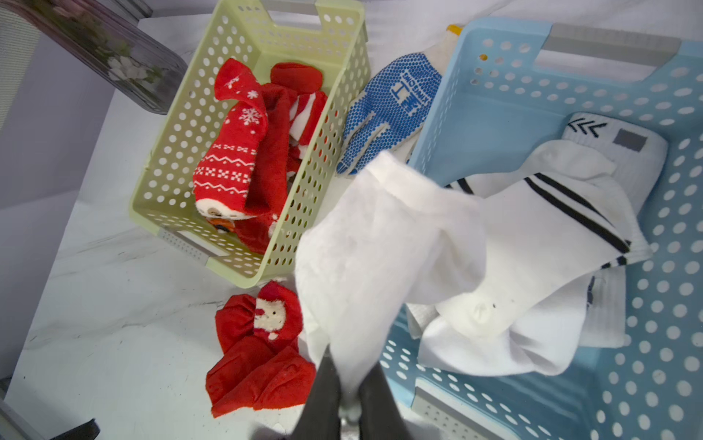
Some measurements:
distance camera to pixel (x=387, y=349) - 22.7 cm.
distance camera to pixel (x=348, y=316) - 7.8 cm.
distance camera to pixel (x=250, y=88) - 26.0 cm.
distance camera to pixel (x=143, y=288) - 37.7 cm.
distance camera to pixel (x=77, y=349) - 39.2 cm.
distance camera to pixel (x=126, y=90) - 37.0 cm.
